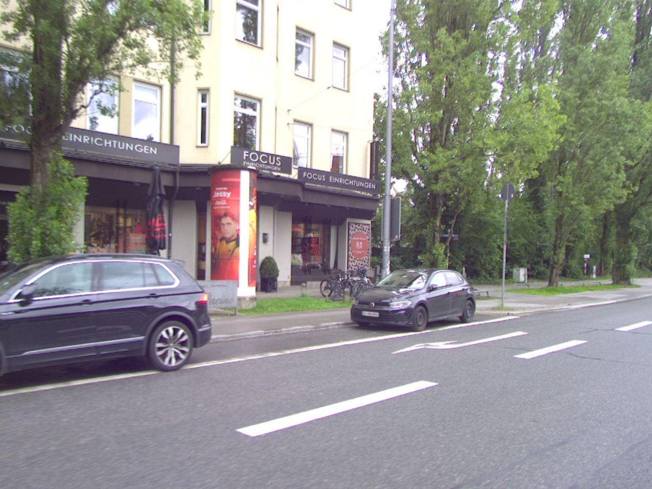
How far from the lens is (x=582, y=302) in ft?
72.0

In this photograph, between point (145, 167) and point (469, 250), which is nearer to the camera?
point (145, 167)

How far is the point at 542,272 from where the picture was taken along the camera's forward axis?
4420 centimetres

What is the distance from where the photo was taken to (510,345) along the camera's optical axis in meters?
9.94

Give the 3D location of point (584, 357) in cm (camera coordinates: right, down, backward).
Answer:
(417, 178, -887)

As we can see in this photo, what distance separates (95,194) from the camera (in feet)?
57.7

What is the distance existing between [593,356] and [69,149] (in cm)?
1623

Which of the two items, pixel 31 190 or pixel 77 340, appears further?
pixel 31 190

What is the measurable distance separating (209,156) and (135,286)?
541 inches

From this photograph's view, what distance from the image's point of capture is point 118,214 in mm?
27576

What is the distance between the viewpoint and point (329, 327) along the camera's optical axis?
40.6 feet

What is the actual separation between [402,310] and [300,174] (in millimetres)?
12584

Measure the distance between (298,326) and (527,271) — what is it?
32.7 metres

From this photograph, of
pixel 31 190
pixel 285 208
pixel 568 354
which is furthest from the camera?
pixel 285 208

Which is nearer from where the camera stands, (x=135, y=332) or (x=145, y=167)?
(x=135, y=332)

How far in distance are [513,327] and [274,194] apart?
37.6ft

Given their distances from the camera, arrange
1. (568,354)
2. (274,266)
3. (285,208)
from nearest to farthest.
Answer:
1. (568,354)
2. (274,266)
3. (285,208)

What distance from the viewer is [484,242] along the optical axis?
35.9 meters

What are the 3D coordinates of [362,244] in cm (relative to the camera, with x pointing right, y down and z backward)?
(187, -1, -2764)

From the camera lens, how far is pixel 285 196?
73.3 ft

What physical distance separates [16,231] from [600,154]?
28.5 metres

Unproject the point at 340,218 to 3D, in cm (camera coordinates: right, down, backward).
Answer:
(72, -131, -2676)

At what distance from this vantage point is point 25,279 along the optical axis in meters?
5.72
